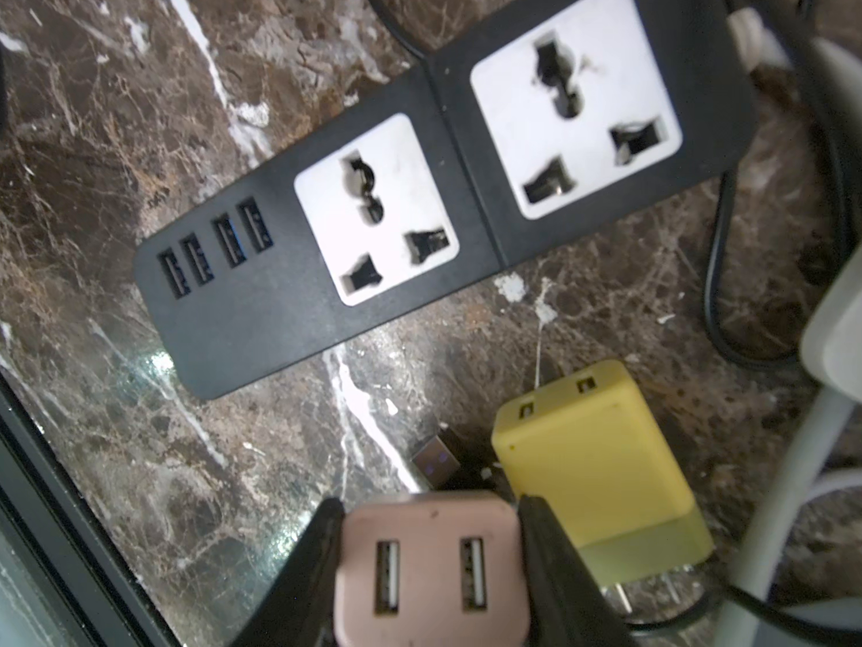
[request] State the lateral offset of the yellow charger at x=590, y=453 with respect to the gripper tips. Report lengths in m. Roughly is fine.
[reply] right 0.04 meters
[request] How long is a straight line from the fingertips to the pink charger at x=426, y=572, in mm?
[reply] about 21 millimeters
